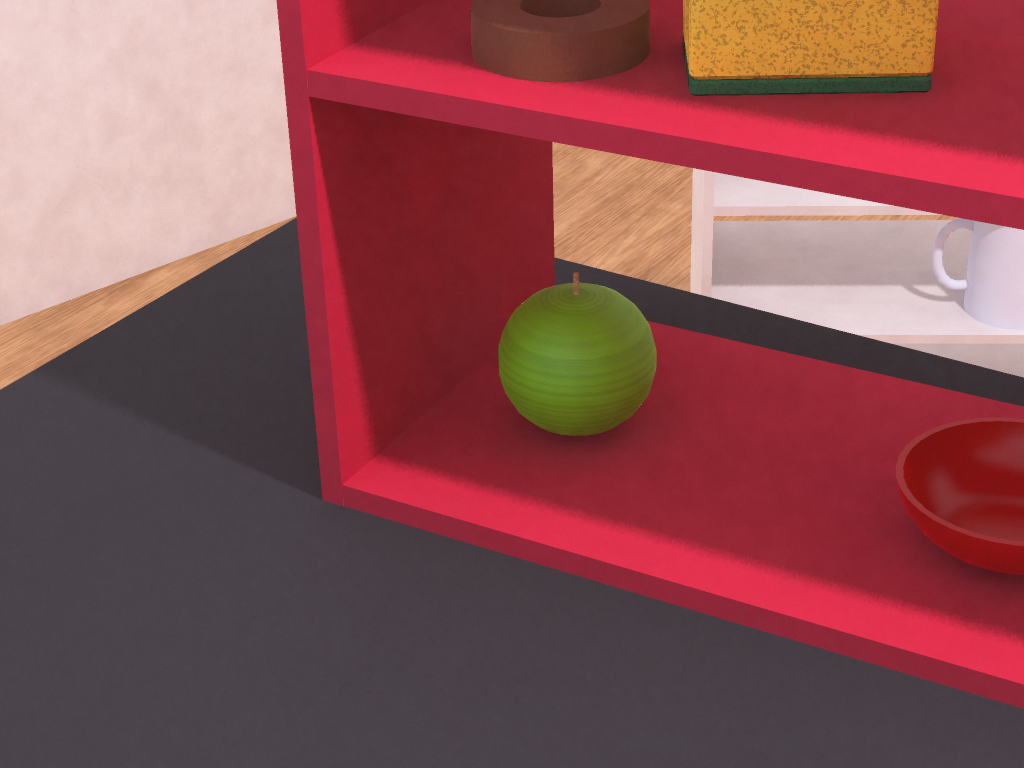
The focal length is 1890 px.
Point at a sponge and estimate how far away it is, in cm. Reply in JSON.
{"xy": [808, 46], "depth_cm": 69.0}
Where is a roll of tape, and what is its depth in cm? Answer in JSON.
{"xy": [560, 38], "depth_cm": 71.0}
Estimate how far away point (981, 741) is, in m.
0.691
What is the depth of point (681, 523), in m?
0.799
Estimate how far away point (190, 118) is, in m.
2.919
